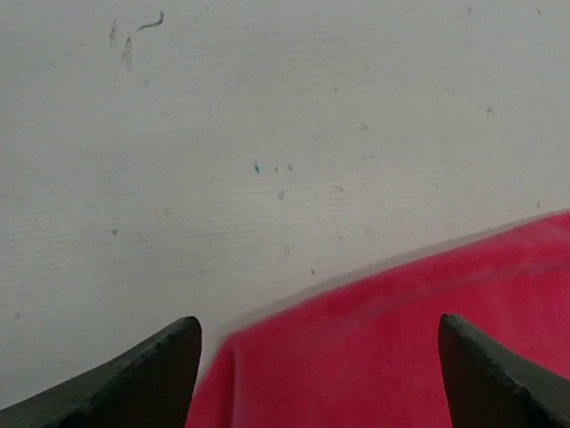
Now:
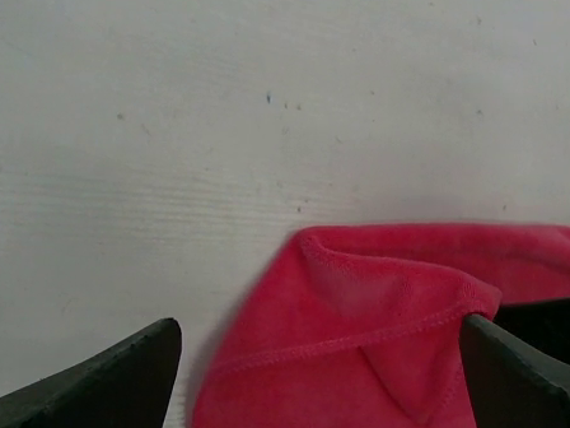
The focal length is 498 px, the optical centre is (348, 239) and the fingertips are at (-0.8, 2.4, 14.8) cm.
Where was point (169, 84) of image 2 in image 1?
[155, 185]
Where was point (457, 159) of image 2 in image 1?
[474, 169]
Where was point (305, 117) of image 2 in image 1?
[299, 175]
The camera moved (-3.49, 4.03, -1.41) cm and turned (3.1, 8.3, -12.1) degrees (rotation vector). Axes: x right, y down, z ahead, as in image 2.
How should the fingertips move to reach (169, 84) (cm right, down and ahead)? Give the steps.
Match in image 1: (155, 185)
Lens distortion: small
Without the rotation = (155, 185) rotated by (-3.1, -8.3, 12.1) degrees = (83, 160)
Shift in x = 83 − 169 = -86 px
Pixels from centre = 83 − 348 = -265 px
Depth = (focal length × move right − pixels from centre × move ahead) / shift = (498 × (-3.49) − (-265) × (-1.41)) / (-86) = (-1738.02 − 373.65) / (-86) = -2111.67 / (-86) = 24.6 cm
Right of the camera = (x − centre x) × depth / focal length = (169 − 348) × 24.6 / 498 = -8.8 cm
Down from the camera = (y − centre y) × depth / focal length = (84 − 239) × 24.6 / 498 = -7.7 cm
Offset = (right, down, depth) − fingertips = (-8.8, -7.7, 24.6) − (-0.8, 2.4, 14.8) = (-8.0, -10.1, 9.8) cm
Would closing now pinch that exact spot? no
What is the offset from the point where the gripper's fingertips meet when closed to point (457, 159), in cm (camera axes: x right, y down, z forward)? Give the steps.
Match in image 1: (474, 169)
Lens distortion: small
Without the rotation = (474, 169) rotated by (-3.1, -8.3, 12.1) degrees = (408, 217)
Shift in y = 217 − 159 = 58 px
Pixels from centre = 217 − 239 = -22 px
Depth = (focal length × move down − pixels from centre × move ahead) / shift = (498 × 4.03 − (-22) × (-1.41)) / 58 = (2006.94 − 31.02) / 58 = 1975.92 / 58 = 34.1 cm
Right of the camera = (x − centre x) × depth / focal length = (457 − 348) × 34.1 / 498 = 7.5 cm
Down from the camera = (y − centre y) × depth / focal length = (159 − 239) × 34.1 / 498 = -5.5 cm
Offset = (right, down, depth) − fingertips = (7.5, -5.5, 34.1) − (-0.8, 2.4, 14.8) = (8.3, -7.9, 19.3) cm
Would closing now pinch that exact spot? no
